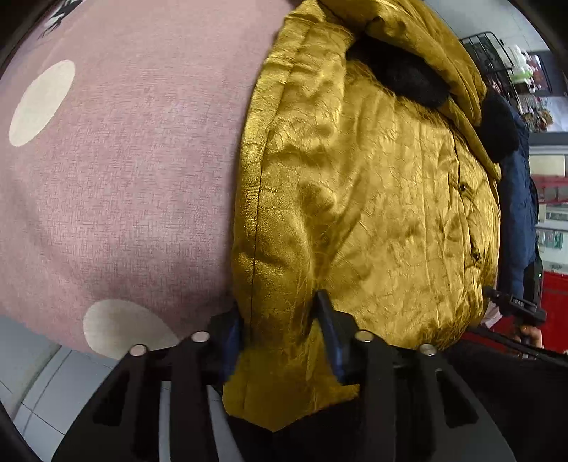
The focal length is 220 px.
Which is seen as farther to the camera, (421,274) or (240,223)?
(421,274)

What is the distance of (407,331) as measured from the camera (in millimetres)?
154

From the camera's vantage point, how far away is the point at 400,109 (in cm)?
15.9

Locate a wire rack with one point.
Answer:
(493, 53)

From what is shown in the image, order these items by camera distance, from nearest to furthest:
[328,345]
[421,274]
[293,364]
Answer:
1. [328,345]
2. [293,364]
3. [421,274]

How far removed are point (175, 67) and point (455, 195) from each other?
292 mm

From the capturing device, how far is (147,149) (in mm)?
82

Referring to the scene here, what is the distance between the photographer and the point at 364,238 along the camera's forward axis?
13.5 centimetres

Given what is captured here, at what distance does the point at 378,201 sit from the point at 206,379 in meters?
0.144

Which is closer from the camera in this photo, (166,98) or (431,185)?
(166,98)

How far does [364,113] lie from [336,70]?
0.132 feet

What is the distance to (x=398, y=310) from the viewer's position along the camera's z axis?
14.9cm

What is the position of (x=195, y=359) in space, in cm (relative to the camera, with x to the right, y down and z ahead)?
(-2.9, 3.9, 6.1)

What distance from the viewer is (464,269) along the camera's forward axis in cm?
20.2

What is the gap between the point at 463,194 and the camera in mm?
202

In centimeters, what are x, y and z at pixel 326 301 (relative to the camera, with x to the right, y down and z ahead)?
(2.0, 2.9, 10.0)

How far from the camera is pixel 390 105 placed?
15.3 centimetres

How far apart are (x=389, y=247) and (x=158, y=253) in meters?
0.146

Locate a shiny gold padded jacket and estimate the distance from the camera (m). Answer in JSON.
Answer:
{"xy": [373, 199], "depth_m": 0.139}
